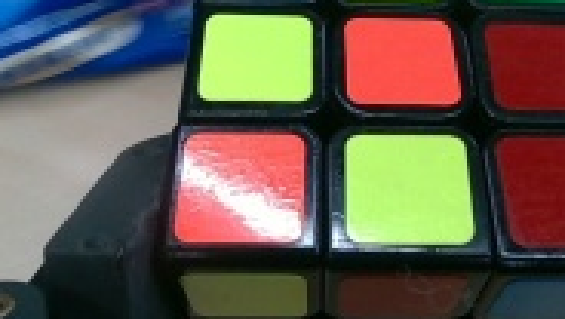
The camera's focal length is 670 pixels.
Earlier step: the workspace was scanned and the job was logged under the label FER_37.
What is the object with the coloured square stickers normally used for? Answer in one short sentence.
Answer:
It is a puzzle that people twist to try to get each side to a single colour.
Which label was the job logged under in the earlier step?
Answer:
FER_37
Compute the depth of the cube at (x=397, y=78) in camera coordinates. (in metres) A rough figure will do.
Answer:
The cube at (x=397, y=78) sits about 0.08 meters away.
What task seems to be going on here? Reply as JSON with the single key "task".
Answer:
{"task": "handling or reaching for a puzzle cube"}
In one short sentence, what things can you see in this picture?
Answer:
There is a colourful puzzle cube, a dark gripper-like part beside it, a pale surface and something shiny and blue in the corner.
